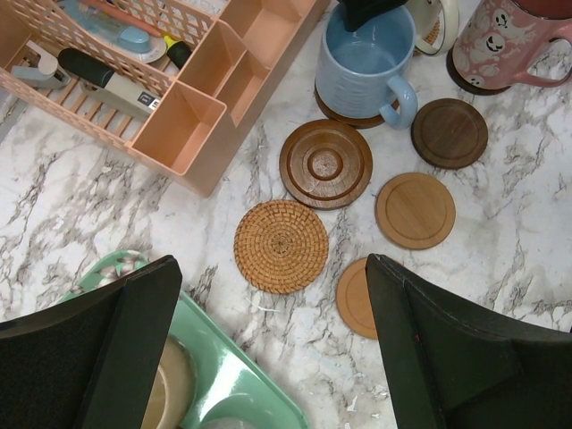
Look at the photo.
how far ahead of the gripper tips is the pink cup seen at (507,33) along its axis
about 27.1 cm
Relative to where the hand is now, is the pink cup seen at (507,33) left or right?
right
